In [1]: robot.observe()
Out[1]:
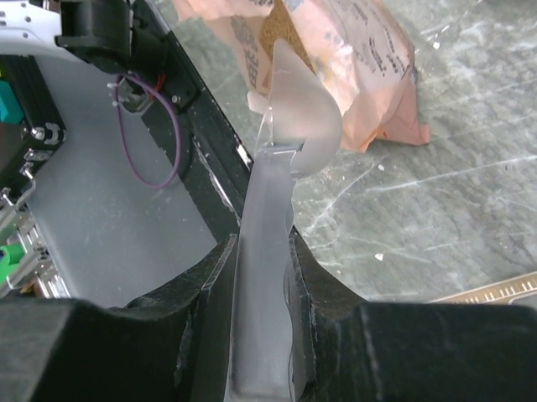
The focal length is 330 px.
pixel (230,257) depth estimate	11.6 cm
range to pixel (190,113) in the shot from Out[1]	49.8 cm
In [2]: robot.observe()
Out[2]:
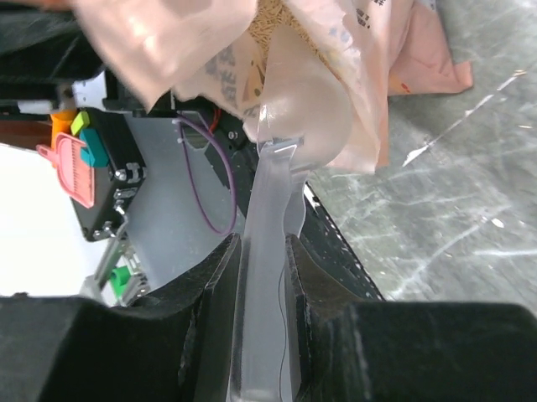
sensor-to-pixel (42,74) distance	18.6 cm
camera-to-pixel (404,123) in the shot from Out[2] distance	30.2 cm
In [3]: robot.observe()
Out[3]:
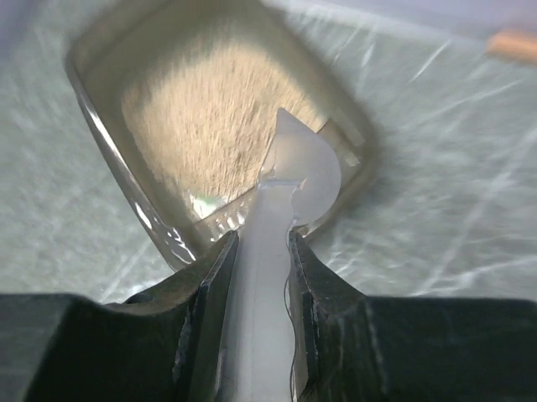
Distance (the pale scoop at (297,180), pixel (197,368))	12.6 cm
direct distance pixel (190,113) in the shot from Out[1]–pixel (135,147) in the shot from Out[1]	12.6 cm
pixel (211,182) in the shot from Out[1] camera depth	48.9 cm
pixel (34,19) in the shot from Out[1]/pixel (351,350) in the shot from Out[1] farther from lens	Pixel (34,19) in the shot from Out[1]
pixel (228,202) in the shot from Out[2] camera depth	49.0 cm
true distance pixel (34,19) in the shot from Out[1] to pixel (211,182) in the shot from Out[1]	28.4 cm
